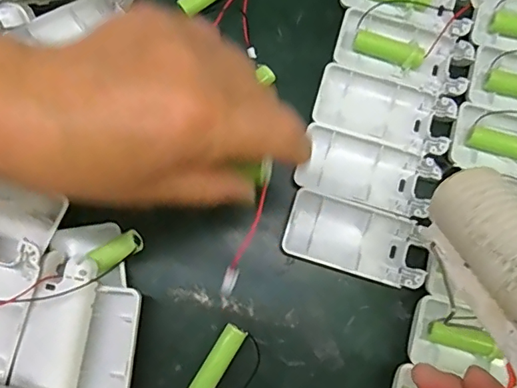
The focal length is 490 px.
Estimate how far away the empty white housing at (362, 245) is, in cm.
32.8
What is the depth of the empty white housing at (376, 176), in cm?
33.4
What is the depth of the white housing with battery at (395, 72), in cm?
34.8
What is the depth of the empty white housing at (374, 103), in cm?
34.1
